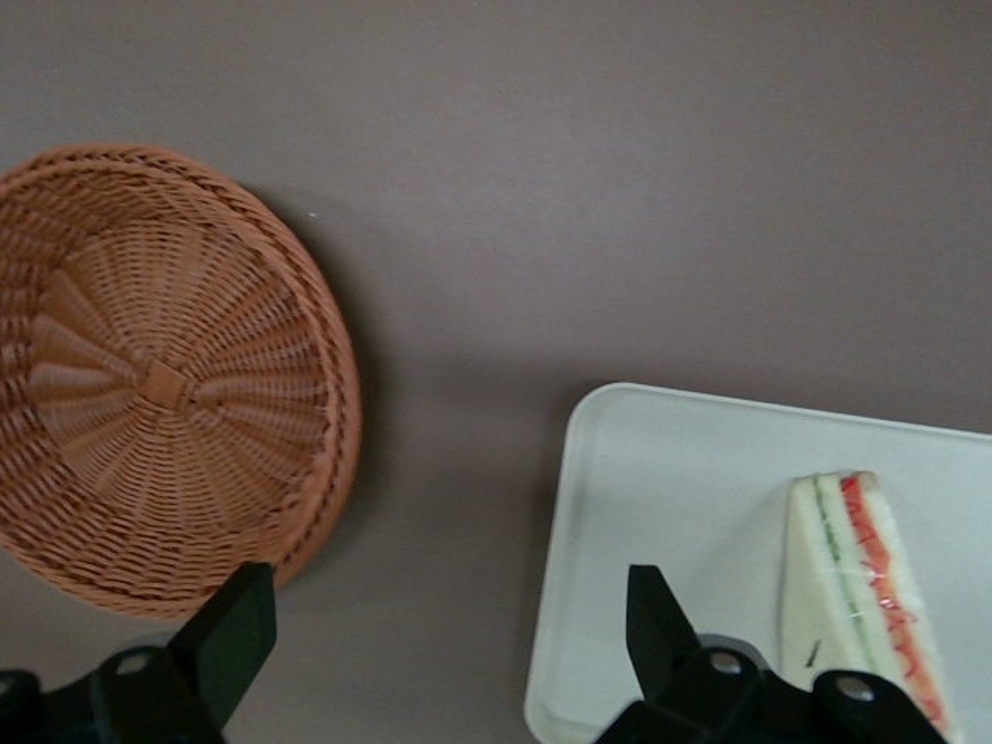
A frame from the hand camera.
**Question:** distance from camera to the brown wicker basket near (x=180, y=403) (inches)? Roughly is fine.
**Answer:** 16 inches.

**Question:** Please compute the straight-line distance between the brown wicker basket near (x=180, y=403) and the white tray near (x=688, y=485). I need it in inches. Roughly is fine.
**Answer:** 13 inches.

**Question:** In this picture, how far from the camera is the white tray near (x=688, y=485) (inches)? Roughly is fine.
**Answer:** 15 inches.

